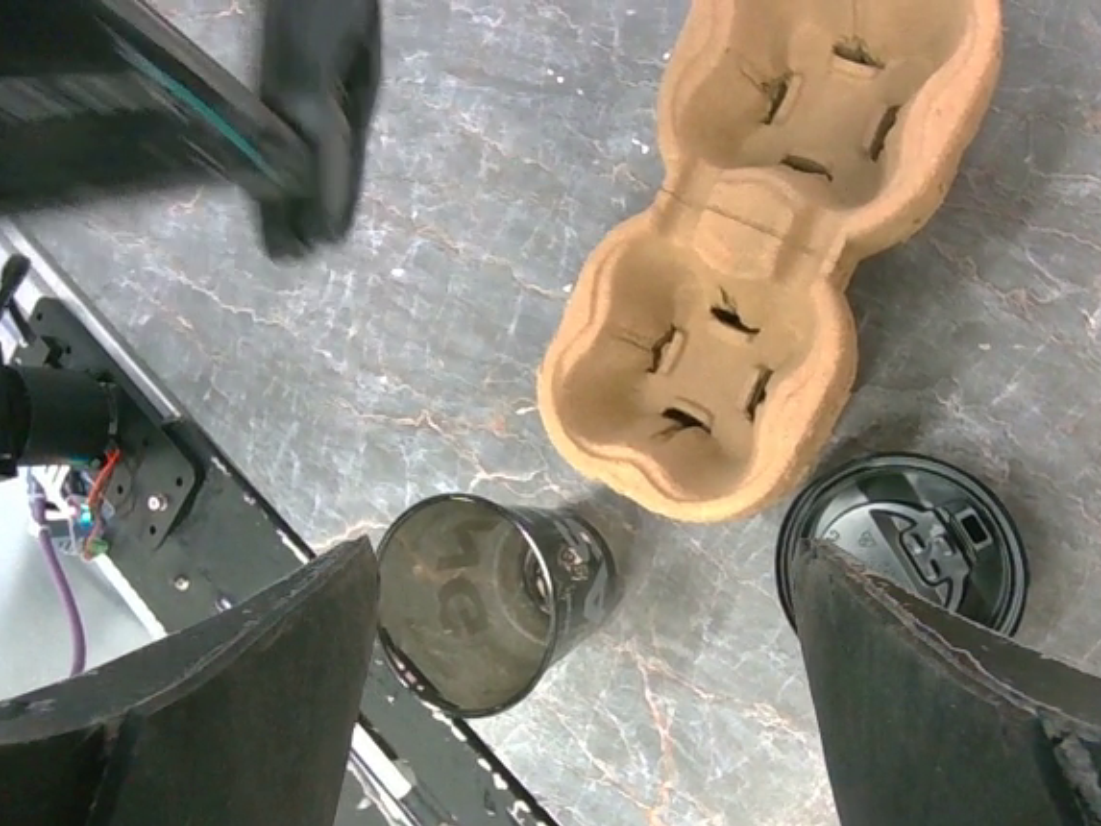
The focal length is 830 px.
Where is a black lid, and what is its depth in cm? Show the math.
Pixel: (898, 508)
Edges: (781, 535), (1023, 548)
Span in pixels = √((1023 - 781)² + (548 - 535)²) = 242 px
Actual span ≈ 8.9 cm
Depth = focal length · actual span / span in pixels = 830 · 8.9 / 242 = 30.5 cm
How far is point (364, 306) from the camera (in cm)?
46.4
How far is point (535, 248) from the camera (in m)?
0.417
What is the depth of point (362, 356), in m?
0.465
